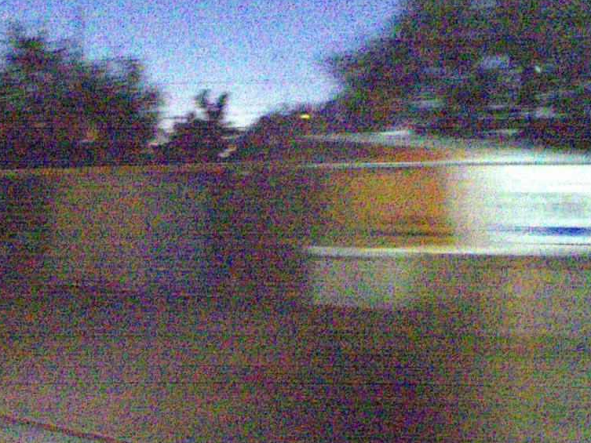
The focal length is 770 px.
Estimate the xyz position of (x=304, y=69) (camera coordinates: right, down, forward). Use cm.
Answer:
(4, -80, 422)

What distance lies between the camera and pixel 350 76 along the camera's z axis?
18.0 metres

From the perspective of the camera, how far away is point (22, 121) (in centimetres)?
2226

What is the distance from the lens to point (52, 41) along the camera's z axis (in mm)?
22723

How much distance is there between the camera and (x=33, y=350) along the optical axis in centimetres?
893

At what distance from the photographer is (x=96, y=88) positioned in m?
20.7

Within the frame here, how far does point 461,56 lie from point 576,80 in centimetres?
240

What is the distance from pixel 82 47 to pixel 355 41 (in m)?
9.10

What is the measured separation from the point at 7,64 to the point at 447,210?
2081cm

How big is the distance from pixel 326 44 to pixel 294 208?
555 inches

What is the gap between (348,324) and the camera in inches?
174

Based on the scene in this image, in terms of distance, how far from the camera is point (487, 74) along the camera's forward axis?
698 inches

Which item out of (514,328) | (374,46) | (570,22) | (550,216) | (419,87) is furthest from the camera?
(419,87)

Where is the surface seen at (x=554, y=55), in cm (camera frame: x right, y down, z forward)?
(489, -307, 1534)

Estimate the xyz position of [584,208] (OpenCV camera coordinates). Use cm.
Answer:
(235, -11, 666)

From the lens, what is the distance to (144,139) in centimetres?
2114

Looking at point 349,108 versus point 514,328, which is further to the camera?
point 349,108

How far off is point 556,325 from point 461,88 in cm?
1453

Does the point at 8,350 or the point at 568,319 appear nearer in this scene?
the point at 568,319

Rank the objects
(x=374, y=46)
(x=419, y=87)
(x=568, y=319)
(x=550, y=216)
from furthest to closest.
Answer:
(x=419, y=87) > (x=374, y=46) > (x=550, y=216) > (x=568, y=319)

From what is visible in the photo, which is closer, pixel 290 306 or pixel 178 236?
pixel 290 306

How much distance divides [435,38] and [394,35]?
2.83ft

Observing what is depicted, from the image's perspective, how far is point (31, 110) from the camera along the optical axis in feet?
70.6
